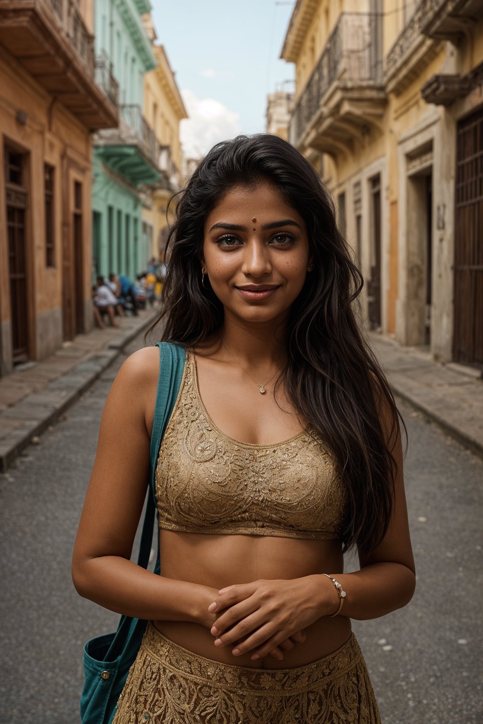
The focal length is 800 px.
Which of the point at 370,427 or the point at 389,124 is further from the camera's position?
the point at 389,124

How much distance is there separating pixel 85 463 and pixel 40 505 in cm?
130

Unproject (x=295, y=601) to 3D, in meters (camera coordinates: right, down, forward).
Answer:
(0.10, 0.45, 1.48)

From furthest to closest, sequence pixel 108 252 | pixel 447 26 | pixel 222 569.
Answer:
pixel 108 252
pixel 447 26
pixel 222 569

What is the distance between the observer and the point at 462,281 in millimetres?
11844

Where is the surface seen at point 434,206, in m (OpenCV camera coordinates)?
(3.16, -2.55, 13.09)

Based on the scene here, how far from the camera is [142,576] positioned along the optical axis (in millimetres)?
1586

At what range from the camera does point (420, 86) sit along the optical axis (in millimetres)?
14148

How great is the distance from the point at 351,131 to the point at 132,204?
12.4 m

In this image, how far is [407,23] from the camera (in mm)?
14594

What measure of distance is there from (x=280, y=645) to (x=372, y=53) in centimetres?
1757

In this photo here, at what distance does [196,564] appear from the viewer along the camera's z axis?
1643 mm

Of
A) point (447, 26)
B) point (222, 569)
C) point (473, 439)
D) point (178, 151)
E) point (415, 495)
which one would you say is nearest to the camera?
point (222, 569)

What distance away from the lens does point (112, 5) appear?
23688mm

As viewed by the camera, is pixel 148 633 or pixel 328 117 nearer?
pixel 148 633

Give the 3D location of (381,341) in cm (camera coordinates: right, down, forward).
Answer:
(292, -42, 1656)

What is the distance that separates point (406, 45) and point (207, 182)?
14.3m

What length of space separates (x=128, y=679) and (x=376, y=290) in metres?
17.3

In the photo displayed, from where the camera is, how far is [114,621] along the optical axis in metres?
3.86

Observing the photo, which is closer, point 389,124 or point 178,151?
point 389,124

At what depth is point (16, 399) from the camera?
945 cm

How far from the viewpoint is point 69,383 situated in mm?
10859

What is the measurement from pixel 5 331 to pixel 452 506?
24.6ft
